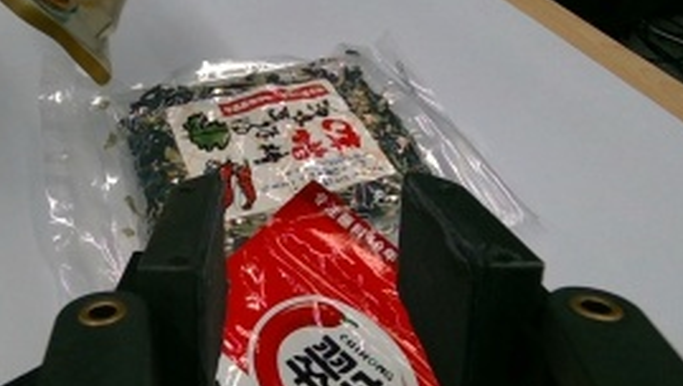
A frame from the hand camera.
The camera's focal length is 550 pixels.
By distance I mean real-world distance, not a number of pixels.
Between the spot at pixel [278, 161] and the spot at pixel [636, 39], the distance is 182.0 centimetres.
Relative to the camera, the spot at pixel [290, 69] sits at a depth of 40.3 centimetres.
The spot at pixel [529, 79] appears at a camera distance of 45.0 centimetres.
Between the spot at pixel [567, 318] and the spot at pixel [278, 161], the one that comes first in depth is the spot at pixel [567, 318].
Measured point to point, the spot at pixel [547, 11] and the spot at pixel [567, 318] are 54.4 centimetres apart.
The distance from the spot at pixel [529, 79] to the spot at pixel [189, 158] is 27.5 centimetres.
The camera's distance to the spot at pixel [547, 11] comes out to 55.1 centimetres.
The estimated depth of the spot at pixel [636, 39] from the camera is 182.6 centimetres.
